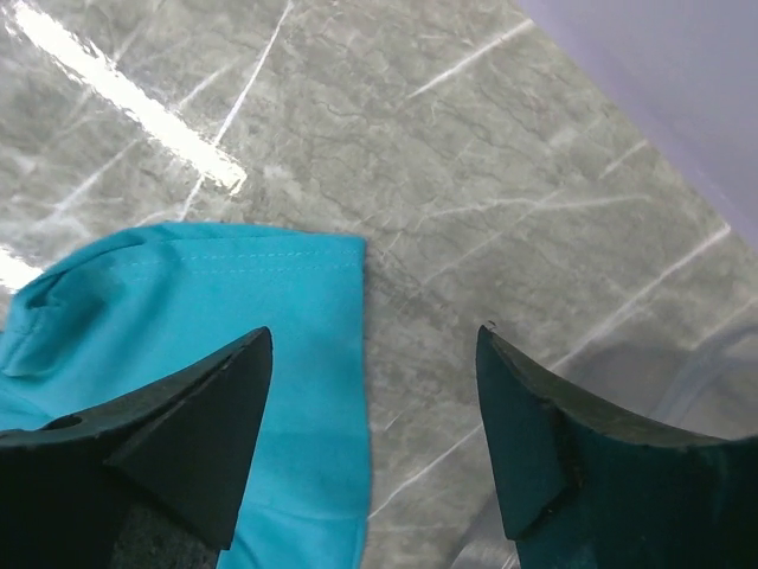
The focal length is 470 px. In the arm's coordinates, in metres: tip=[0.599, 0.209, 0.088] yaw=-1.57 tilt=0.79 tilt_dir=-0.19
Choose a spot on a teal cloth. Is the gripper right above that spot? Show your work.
Teal cloth: pixel (148, 299)
Going straight down, the gripper lands at: (352, 308)
Error right in the picture ≈ -0.085 m
Error up in the picture ≈ 0.006 m
Picture right, in the arm's axes = (cos(yaw), sin(yaw)) = (cos(-1.57), sin(-1.57)) = (0.001, -1.000)
Picture up, in the arm's axes = (-sin(yaw), cos(yaw)) = (1.000, 0.001)
Move = error right × picture right + error up × picture up = -0.085 × (0.001, -1.000) + 0.006 × (1.000, 0.001) = (0.006, 0.085) m
Goal = tip + move = (0.599, 0.209) + (0.006, 0.085) = (0.605, 0.294) m
Distance to move = √(0.006² + 0.085²) = 0.085 m
Lined up (within 0.02 m)? 0.085 ≥ 0.02, so no
